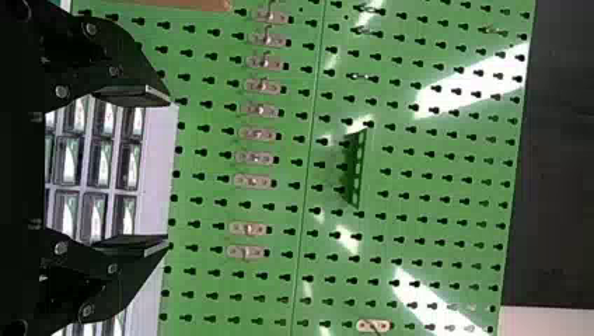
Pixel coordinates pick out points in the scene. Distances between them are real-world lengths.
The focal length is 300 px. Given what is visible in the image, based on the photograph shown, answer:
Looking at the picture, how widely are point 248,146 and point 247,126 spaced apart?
47 mm

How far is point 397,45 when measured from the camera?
76.2 cm

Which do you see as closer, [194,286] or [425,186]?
[194,286]

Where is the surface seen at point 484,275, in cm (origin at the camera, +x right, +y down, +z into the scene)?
(48.9, 27.6, 79.1)

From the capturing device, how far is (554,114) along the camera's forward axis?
1.451 meters

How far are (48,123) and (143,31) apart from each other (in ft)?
1.046

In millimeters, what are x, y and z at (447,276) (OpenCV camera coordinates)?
(386, 275, 779)

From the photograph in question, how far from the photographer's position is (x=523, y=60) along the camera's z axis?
80.6cm

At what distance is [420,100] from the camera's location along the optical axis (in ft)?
2.522

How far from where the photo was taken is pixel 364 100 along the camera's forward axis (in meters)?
0.754

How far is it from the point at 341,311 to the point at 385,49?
0.666 meters

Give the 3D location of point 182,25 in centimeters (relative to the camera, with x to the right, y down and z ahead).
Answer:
(-27.0, -33.9, 70.1)

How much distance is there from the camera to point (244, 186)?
0.712m

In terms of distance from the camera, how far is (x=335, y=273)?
744 mm

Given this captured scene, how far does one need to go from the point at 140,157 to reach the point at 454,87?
747 mm

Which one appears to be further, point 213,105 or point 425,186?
point 425,186

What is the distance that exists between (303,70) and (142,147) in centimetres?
42.1

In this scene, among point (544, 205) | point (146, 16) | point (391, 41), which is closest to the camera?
point (146, 16)

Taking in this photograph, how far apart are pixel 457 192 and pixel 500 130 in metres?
0.200

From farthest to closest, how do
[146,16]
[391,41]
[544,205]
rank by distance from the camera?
[544,205] → [391,41] → [146,16]

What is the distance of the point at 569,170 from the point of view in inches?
58.65

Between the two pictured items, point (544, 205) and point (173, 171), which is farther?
point (544, 205)

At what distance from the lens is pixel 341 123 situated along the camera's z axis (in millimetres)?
748
